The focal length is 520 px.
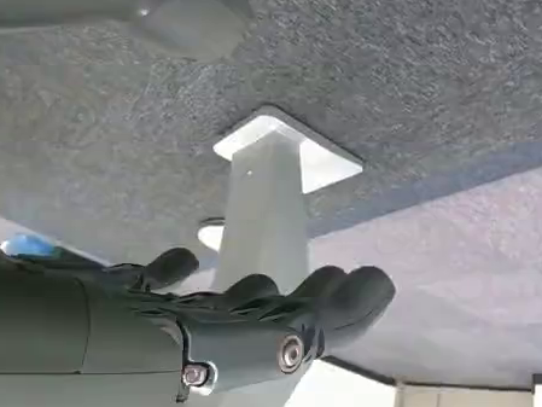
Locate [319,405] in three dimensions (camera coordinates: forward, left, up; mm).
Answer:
(2982, -268, -1131)

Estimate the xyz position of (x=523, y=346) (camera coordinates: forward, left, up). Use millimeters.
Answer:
(2126, -998, -564)

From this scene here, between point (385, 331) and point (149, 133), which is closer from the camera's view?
point (149, 133)

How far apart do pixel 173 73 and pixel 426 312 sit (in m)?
1.429

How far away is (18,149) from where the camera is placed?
1.628 meters

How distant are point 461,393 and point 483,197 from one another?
205.3 cm

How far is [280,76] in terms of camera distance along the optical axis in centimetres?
103.9

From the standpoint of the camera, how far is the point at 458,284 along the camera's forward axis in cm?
174.7

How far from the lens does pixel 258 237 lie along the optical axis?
108.9 cm

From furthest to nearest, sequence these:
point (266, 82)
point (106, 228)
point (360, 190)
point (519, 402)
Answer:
point (519, 402)
point (106, 228)
point (360, 190)
point (266, 82)

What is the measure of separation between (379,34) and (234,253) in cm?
53.1

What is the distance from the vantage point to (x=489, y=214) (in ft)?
4.314

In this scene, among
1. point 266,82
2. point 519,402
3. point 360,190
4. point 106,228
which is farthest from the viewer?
point 519,402

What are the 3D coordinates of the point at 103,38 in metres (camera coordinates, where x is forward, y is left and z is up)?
(1.056, 0.348, 0.343)

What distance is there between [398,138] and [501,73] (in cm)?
27.1

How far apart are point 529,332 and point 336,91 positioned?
4.704ft

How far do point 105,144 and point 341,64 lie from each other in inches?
30.75

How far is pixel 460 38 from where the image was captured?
2.804ft

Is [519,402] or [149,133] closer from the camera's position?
[149,133]

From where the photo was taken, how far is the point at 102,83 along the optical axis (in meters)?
1.206

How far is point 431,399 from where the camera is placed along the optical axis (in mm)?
3055

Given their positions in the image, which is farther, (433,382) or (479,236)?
(433,382)

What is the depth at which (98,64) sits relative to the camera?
113.9 cm
